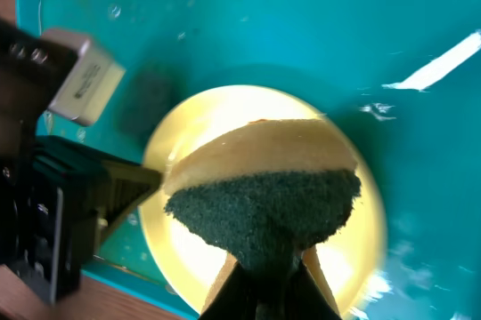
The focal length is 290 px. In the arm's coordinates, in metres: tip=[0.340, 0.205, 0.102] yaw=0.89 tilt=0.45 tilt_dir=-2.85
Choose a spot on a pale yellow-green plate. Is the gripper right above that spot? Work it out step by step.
Pale yellow-green plate: at (224, 107)
Where the gripper would land: (329, 184)
Offset right in the picture: about -0.075 m
Offset up in the picture: about 0.050 m
Picture right, in the arm's axes = (cos(yaw), sin(yaw)) = (cos(0.89), sin(0.89)) = (0.629, 0.777)
Picture up, in the arm's axes = (-sin(yaw), cos(yaw)) = (-0.777, 0.629)
Move = offset right * picture right + offset up * picture up = -0.075 * (0.629, 0.777) + 0.050 * (-0.777, 0.629) = (-0.086, -0.027) m
New position = tip + move = (0.340, 0.205) + (-0.086, -0.027) = (0.254, 0.178) m
Distance to move = sqrt((-0.086)^2 + (-0.027)^2) = 0.090 m
Lined up (within 0.02 m)? 0.090 >= 0.02, so no
